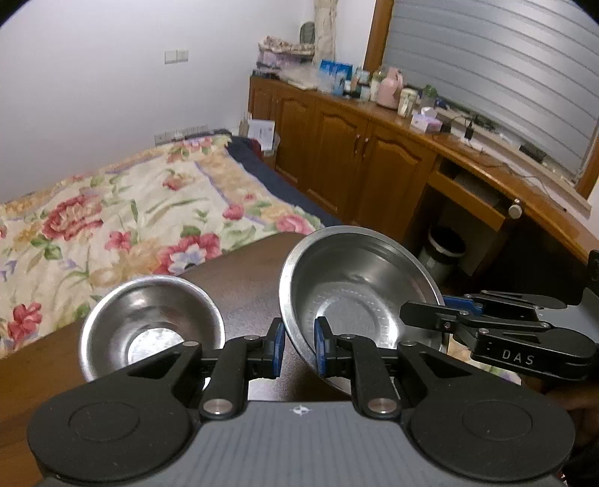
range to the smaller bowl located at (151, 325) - 0.225m
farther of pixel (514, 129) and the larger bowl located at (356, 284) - pixel (514, 129)
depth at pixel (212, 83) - 1.547m
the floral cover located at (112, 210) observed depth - 0.739m
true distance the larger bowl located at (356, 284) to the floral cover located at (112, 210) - 0.865m
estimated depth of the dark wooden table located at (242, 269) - 0.303m
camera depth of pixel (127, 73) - 1.127m
